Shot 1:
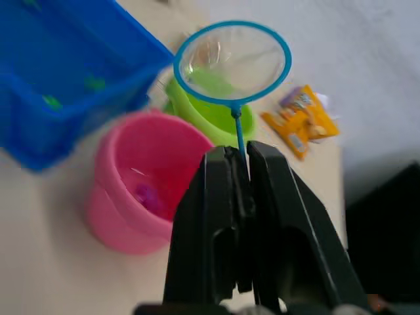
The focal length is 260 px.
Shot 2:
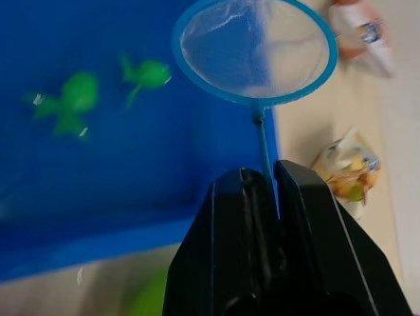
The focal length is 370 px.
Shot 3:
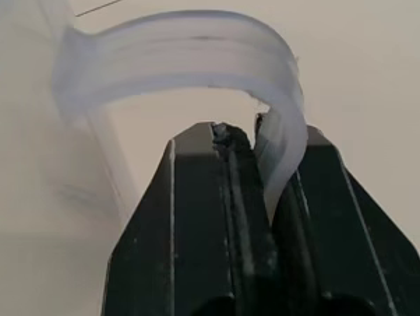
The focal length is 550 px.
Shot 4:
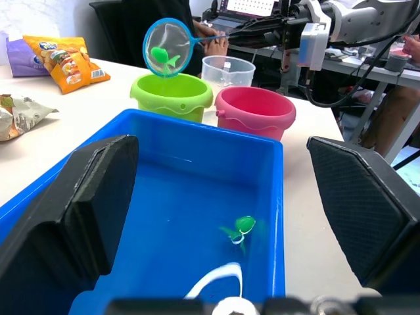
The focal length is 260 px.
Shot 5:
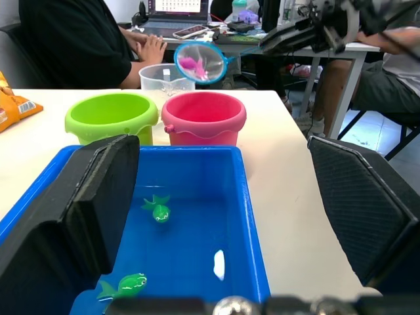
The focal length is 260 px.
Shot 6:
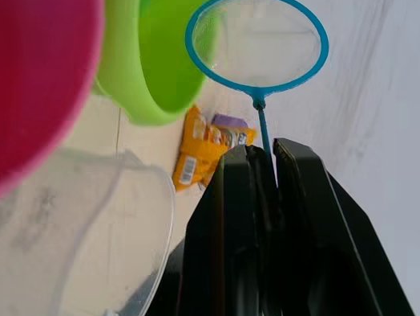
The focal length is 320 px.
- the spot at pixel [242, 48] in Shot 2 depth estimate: 7.0 inches.
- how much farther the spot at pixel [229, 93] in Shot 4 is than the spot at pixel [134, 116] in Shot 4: 3.3 inches.
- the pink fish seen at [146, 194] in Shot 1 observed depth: 10.0 inches.
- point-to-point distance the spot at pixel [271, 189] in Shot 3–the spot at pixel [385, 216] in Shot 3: 0.5 inches.
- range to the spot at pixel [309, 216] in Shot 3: 2.5 inches.
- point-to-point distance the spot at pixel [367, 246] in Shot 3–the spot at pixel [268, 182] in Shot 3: 0.6 inches.
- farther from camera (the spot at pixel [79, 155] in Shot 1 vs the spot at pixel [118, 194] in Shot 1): The spot at pixel [79, 155] in Shot 1.
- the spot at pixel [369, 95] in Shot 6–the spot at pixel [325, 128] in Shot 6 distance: 4.3 inches.
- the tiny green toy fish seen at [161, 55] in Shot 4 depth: 13.9 inches.
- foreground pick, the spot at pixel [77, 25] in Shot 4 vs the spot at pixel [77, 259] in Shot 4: The spot at pixel [77, 259] in Shot 4.
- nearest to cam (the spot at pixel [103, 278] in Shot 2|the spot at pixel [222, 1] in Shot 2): The spot at pixel [222, 1] in Shot 2.
